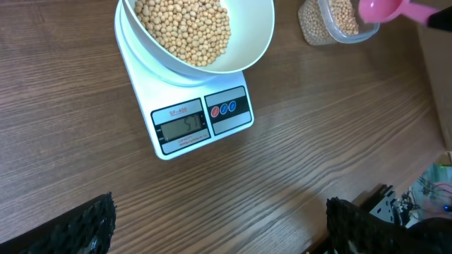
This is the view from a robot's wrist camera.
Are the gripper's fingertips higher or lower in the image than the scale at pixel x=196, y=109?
The gripper's fingertips are lower in the image.
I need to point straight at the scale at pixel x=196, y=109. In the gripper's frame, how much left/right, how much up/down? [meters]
It's 0.04m left and 0.04m down.
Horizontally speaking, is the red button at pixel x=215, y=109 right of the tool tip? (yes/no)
no
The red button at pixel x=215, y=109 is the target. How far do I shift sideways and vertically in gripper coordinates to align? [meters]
Move the gripper 0.01m left and 0.04m down.
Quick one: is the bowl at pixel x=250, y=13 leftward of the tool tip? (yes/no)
no
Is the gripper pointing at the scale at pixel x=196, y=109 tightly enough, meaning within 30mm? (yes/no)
no
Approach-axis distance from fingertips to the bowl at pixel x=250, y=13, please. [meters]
Approximately 0.25m.
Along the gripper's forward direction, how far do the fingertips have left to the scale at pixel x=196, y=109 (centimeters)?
The scale at pixel x=196, y=109 is 20cm ahead.
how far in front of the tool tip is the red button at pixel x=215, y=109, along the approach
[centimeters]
22cm from the fingertips.
